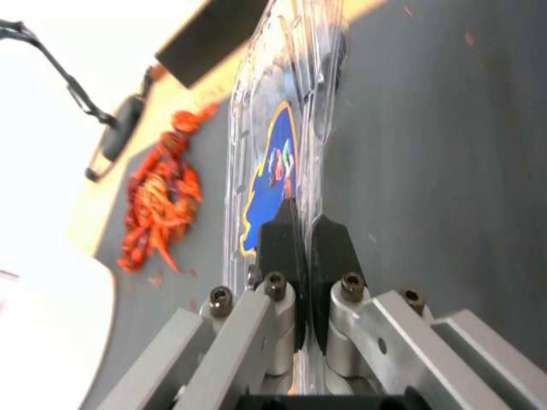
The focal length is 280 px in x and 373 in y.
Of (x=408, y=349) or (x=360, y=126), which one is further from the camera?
(x=360, y=126)

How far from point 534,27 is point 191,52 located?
0.457 m

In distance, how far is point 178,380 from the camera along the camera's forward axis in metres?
0.067

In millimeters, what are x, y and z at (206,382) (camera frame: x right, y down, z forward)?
(-15, 28, 59)

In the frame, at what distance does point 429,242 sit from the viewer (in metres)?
0.187

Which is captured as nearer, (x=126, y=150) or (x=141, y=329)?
(x=141, y=329)

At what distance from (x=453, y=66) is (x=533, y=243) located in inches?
4.67

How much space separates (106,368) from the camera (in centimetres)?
38.6

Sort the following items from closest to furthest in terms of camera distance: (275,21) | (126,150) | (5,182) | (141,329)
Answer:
(275,21), (141,329), (126,150), (5,182)

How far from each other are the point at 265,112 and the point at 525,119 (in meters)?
0.168

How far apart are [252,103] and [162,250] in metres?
0.239

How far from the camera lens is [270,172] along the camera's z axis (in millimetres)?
149

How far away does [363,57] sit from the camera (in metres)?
0.284

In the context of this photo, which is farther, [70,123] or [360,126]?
[70,123]

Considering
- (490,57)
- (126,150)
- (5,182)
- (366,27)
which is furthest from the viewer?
(5,182)

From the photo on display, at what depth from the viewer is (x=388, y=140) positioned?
23.2 cm

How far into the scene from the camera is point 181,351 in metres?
0.069

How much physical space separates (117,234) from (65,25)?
0.495m

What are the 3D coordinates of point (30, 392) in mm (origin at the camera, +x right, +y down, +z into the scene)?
(-286, 162, 323)

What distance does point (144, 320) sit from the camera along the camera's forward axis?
36.6cm

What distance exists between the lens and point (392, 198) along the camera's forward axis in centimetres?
21.2

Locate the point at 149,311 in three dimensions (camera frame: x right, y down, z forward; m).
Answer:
(-0.166, 0.104, 0.366)

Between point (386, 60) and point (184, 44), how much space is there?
35.6 cm
